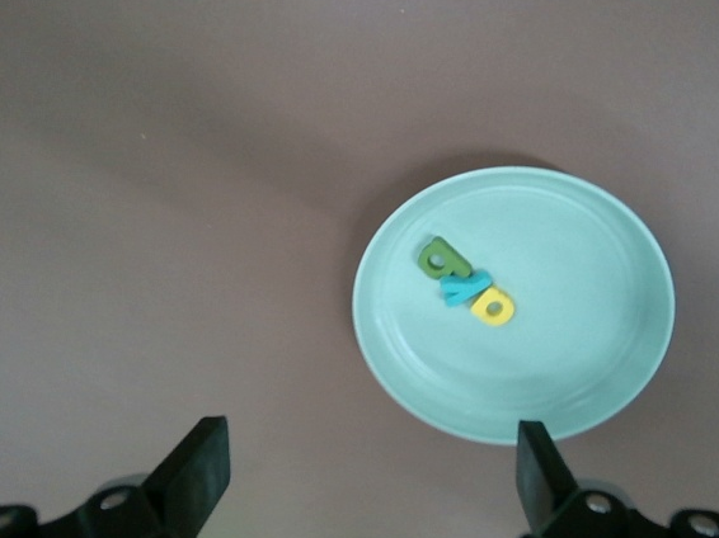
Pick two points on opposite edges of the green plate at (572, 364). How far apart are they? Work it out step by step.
Physical size ~ 19.7 cm
Edge pixels: (354, 324), (672, 286)
Size in pixels = sqrt((672 - 354)**2 + (324 - 286)**2) = 320 px
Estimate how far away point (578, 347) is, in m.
0.332
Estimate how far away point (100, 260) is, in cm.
36.9
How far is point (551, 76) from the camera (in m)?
0.277
